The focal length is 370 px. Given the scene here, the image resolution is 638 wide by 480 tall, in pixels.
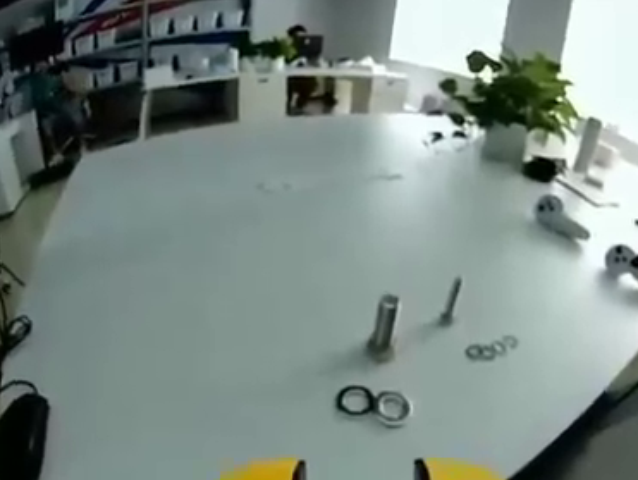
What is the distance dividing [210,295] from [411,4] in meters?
4.283

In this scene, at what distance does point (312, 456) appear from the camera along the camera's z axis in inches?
9.90

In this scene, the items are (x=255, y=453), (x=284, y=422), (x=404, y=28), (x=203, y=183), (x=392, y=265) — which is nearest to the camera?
(x=255, y=453)

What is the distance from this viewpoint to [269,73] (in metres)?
2.796

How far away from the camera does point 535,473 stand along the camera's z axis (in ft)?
0.730

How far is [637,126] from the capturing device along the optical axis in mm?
1680

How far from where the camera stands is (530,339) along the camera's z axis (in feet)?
1.188

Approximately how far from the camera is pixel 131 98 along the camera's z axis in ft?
14.018

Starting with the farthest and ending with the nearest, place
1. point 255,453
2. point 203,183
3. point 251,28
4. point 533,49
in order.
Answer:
1. point 251,28
2. point 533,49
3. point 203,183
4. point 255,453

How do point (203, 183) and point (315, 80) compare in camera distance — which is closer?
point (203, 183)

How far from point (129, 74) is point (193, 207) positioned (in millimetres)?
4834

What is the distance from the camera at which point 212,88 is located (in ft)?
14.844

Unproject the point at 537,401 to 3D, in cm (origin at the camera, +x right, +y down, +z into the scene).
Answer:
(21.7, 15.4, 28.7)

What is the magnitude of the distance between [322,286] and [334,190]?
291mm

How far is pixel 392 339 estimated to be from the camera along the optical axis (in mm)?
360

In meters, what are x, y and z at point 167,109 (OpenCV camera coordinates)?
(-2.057, -1.828, 4.440)

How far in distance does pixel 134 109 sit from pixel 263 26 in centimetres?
205.9

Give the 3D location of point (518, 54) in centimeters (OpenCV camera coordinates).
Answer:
(144.0, -149.3, 222.0)

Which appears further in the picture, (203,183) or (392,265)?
(203,183)

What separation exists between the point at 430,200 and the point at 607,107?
230.7 cm

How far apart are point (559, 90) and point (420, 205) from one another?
635 millimetres

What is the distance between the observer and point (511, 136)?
3.081 feet

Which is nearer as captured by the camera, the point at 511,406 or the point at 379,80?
the point at 511,406
